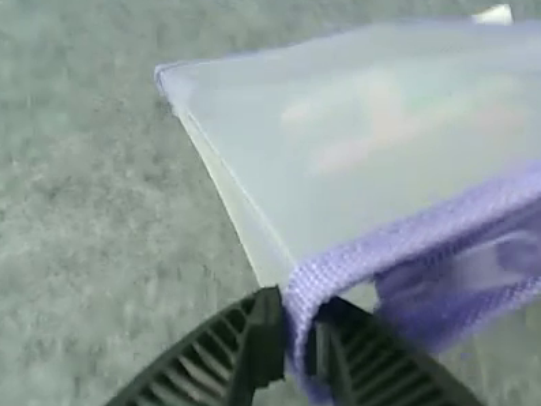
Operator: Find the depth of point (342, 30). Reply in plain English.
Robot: 13.2 in, roughly.
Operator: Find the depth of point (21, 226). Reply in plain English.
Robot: 11.0 in, roughly.
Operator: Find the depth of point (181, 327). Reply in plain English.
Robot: 9.9 in, roughly.
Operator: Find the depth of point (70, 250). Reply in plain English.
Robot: 10.7 in, roughly.
